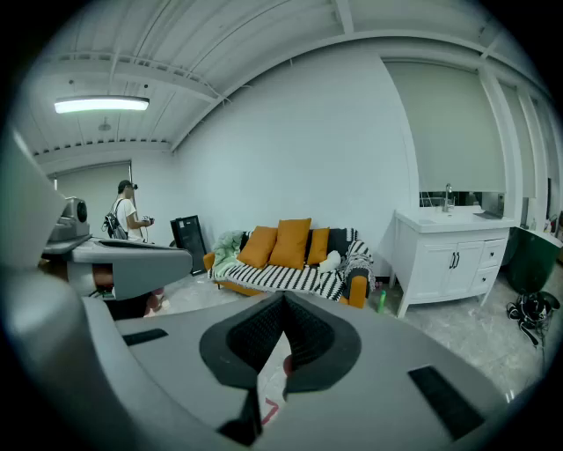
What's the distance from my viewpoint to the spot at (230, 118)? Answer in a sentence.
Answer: Its depth is about 1.60 m.
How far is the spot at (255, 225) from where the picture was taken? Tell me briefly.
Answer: 1.83 m, roughly.
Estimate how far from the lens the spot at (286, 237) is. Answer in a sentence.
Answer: I'd estimate 1.34 m.
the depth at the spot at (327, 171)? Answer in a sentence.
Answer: The depth is 1.24 m.
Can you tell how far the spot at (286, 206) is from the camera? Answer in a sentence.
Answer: Its depth is about 1.54 m.
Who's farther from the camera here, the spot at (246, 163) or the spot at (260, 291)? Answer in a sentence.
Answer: I'd go with the spot at (246, 163).
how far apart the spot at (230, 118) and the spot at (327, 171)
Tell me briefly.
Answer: Straight line: 1.69 m.
